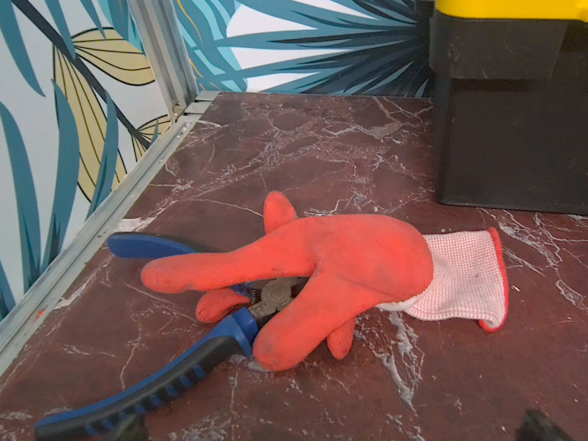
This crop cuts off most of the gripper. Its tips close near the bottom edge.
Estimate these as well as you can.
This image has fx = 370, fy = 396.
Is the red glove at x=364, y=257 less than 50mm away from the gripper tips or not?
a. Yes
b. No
b. No
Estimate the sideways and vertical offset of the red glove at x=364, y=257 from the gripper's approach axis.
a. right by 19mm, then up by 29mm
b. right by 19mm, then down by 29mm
b. right by 19mm, then down by 29mm
